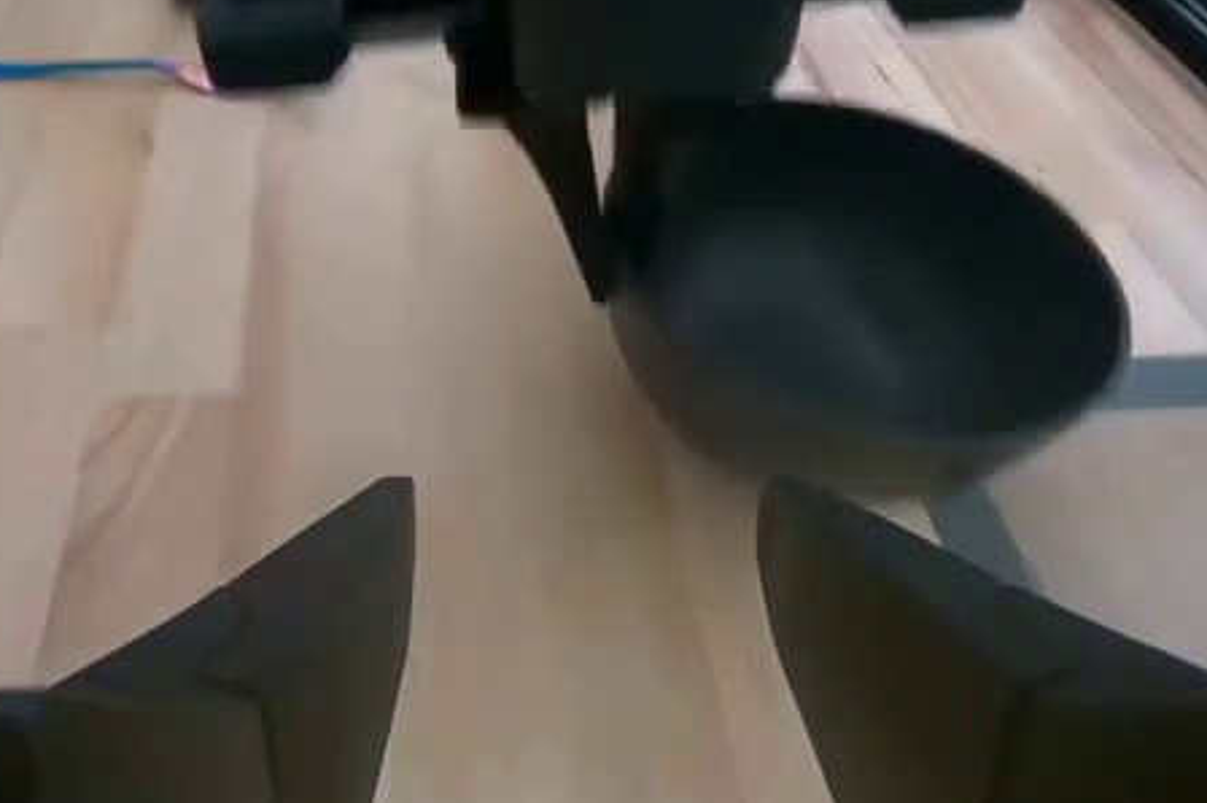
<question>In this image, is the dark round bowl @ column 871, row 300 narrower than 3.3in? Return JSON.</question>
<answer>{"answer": false}</answer>
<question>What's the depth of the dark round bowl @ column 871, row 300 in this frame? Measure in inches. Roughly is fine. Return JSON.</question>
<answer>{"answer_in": 12}</answer>
